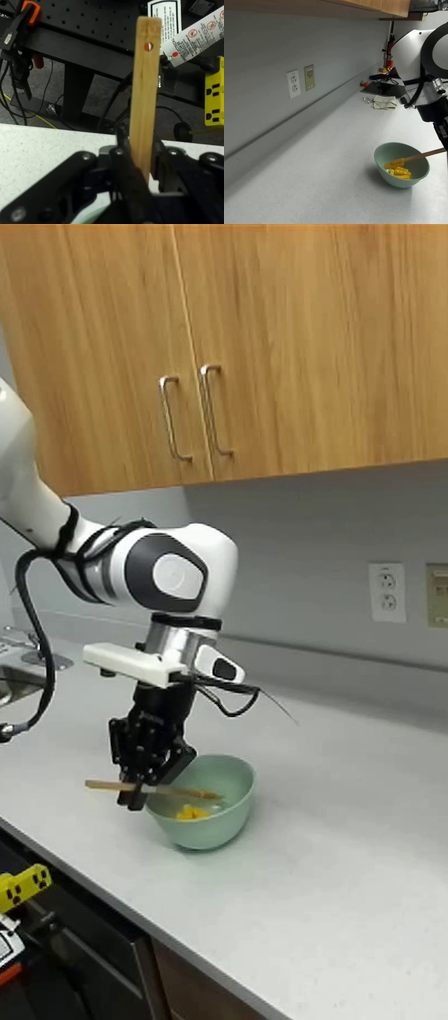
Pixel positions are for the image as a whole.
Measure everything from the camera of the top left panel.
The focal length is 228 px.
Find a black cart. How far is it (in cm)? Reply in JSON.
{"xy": [90, 46], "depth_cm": 37.8}
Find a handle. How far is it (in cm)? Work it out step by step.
Location: (145, 93)
Edges: (131, 98), (156, 100)
Apparent span = √((156 − 131)² + (100 − 98)²) = 25 px
True span ≈ 1.4 cm
Distance = focal length × true span / apparent span = 228 × 1.4 / 25 = 12.8 cm
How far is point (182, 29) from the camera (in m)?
0.405
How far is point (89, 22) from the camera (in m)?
0.376
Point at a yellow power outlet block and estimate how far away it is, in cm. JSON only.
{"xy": [220, 93], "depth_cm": 33.6}
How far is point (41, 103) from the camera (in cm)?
109.2
